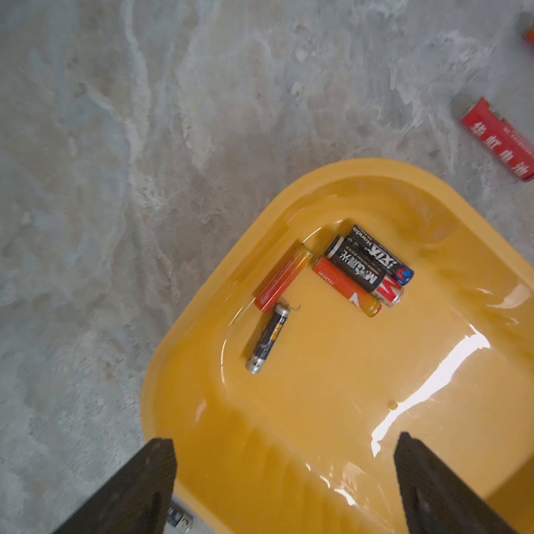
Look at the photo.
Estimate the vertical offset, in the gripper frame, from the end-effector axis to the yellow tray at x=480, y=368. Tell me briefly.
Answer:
Go 3.4 cm down.
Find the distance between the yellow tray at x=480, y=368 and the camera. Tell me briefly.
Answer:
Depth: 17.3 cm.
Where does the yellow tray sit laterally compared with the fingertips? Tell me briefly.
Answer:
11.2 cm right to line up with the yellow tray.
